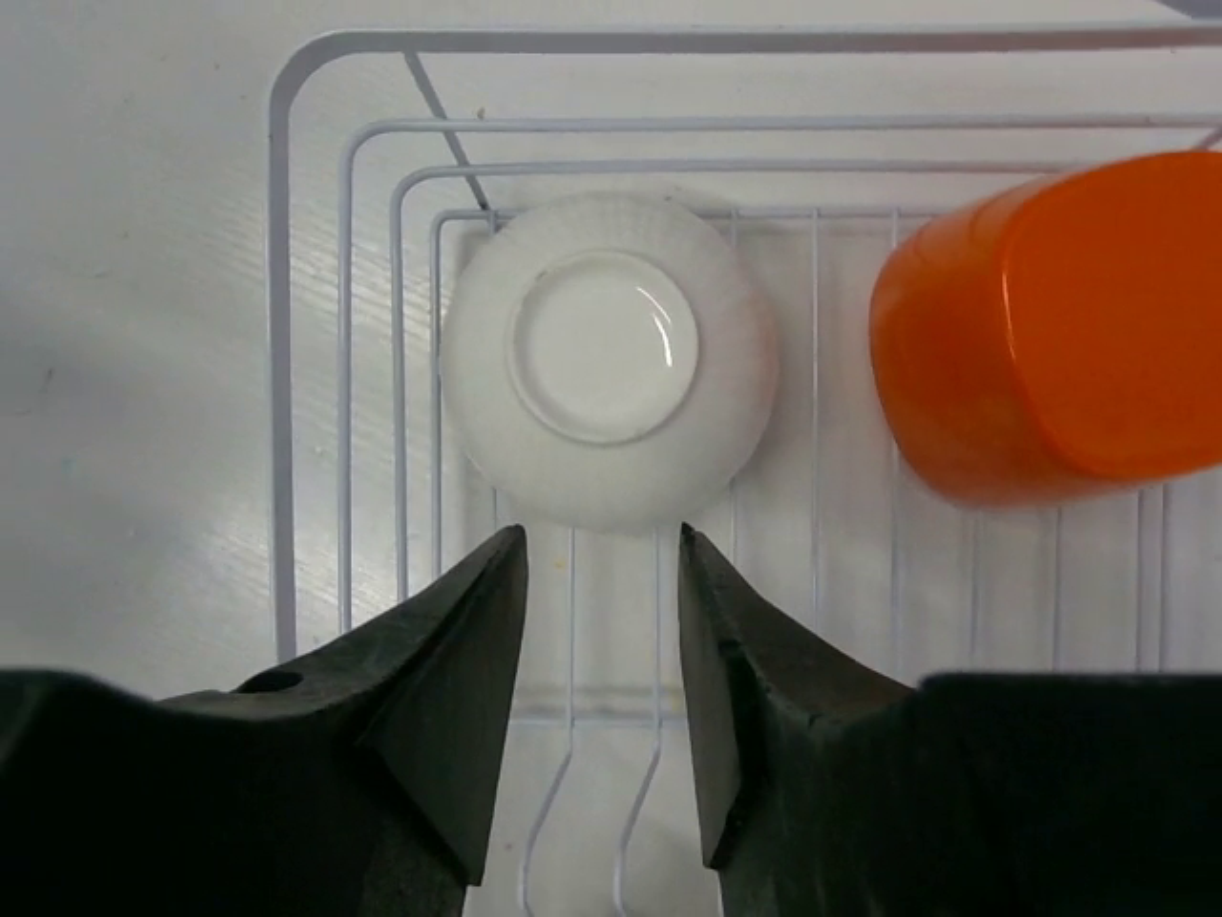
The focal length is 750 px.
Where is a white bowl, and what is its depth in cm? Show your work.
Location: (610, 352)
Edge pixels: (442, 362), (776, 362)
Size in the image = 776 - 442 = 334 px
Actual size ≈ 10.3 cm
Depth = focal length · actual size / size in the image = 750 · 10.3 / 334 = 23.1 cm
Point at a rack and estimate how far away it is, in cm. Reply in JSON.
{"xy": [283, 381], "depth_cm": 19.4}
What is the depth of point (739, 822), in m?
0.063
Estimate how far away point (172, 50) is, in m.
0.297
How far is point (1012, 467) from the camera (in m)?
0.218
